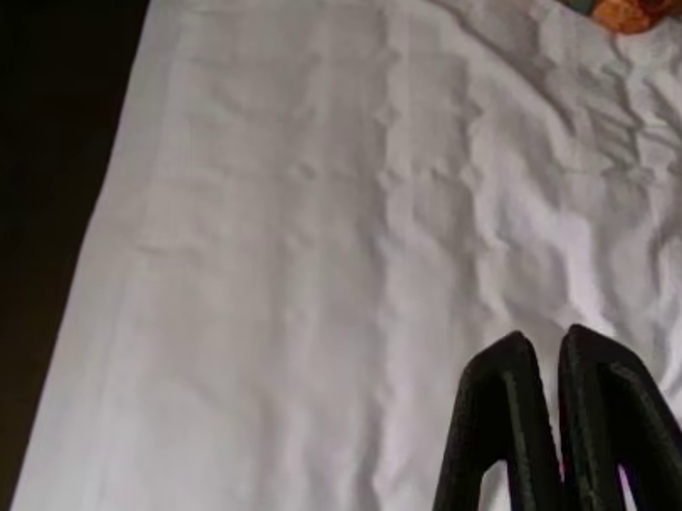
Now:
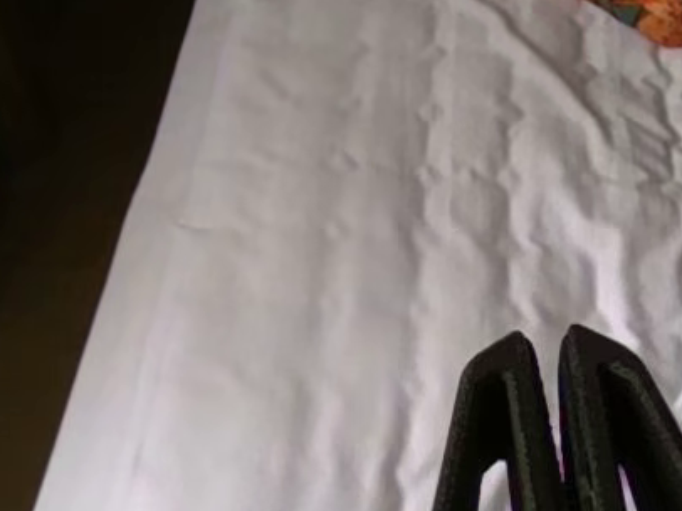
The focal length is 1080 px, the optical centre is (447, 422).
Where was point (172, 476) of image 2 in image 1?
[139, 503]
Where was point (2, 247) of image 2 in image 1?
out of view
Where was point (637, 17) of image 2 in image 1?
[592, 6]
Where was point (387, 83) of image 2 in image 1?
[341, 90]
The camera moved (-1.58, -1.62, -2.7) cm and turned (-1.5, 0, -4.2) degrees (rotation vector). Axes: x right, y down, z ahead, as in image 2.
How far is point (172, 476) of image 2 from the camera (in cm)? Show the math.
Same point in image 1: (139, 503)
Lens distortion: small
Corrected for the turn = (139, 503) rotated by (1.5, 0, 4.2) degrees = (135, 452)
Disparity in x = 135 - 172 = -37 px
Pixels from centre = 135 - 447 = -312 px
Depth = (focal length × move right - pixels from centre × move ahead) / disparity = (1080 × (-1.58) - (-312) × (-2.7)) / (-37) = (-1706.4 - 842.4) / (-37) = -2548.8 / (-37) = 68.9 cm
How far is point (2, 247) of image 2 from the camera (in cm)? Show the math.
Same point in image 1: out of view, so can't triangulate
Depth ≈ 162.0 cm
